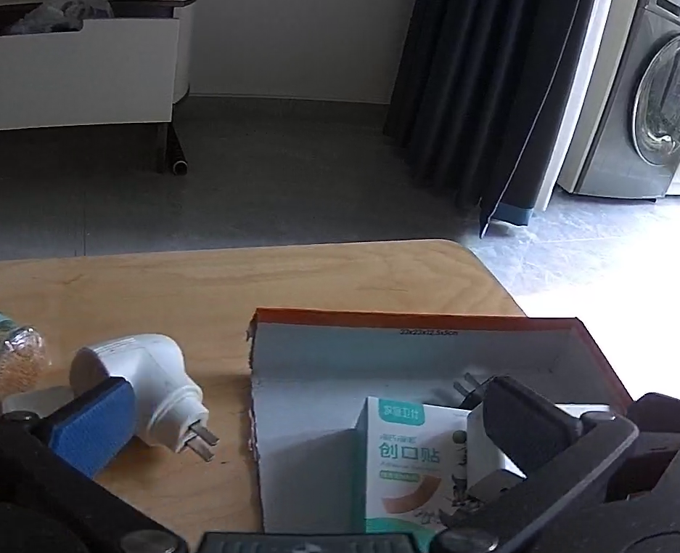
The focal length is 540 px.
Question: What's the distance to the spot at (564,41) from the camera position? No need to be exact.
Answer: 1.0 meters

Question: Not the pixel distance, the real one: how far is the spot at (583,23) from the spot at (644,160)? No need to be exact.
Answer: 0.7 meters

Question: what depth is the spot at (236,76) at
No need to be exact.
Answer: 1.5 meters

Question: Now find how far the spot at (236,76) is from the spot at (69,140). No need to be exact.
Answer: 0.5 meters

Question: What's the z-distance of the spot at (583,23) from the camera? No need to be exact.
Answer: 1.0 meters

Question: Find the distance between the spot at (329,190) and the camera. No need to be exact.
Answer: 1.3 meters

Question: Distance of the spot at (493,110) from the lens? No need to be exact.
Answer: 1.2 meters

